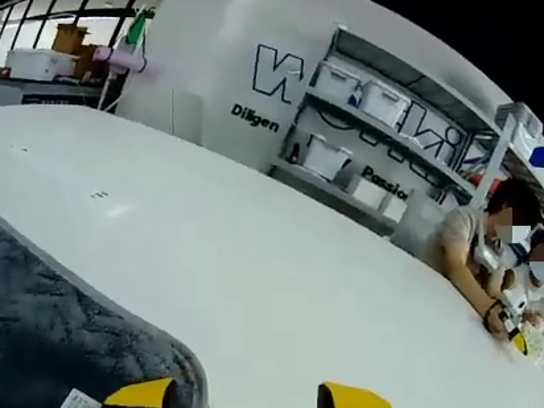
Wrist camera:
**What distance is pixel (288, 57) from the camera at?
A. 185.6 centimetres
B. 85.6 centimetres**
A

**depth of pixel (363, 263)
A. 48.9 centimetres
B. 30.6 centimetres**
A

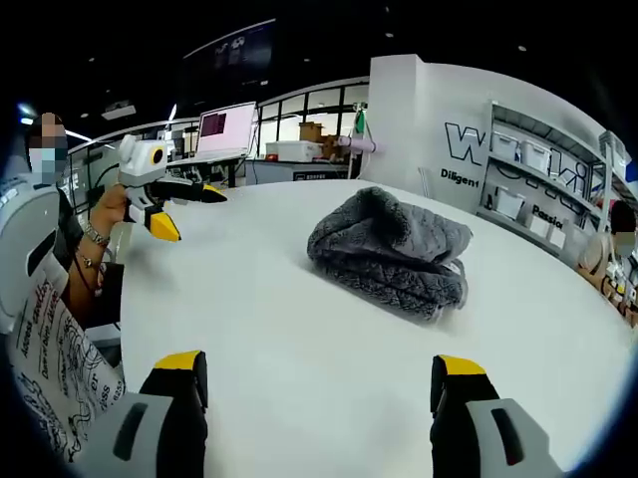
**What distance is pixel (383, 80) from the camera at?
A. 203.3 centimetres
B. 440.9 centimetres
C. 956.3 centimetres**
A

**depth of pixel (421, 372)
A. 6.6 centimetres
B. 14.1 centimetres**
B

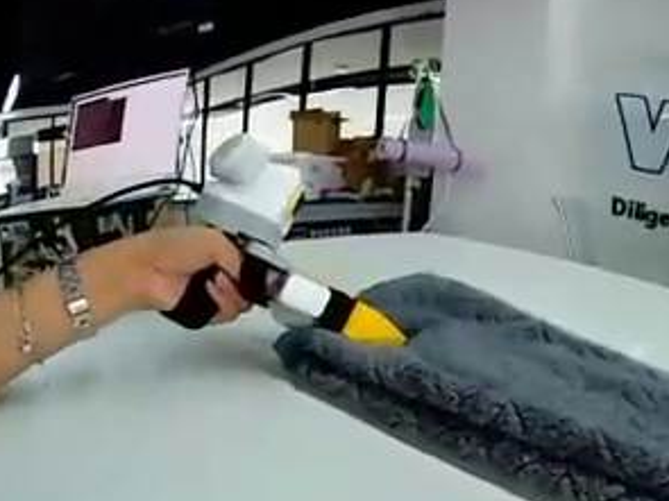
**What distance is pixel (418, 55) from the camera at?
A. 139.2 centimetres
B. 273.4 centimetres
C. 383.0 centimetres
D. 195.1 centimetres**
C

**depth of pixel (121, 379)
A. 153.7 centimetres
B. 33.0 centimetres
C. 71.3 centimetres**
B

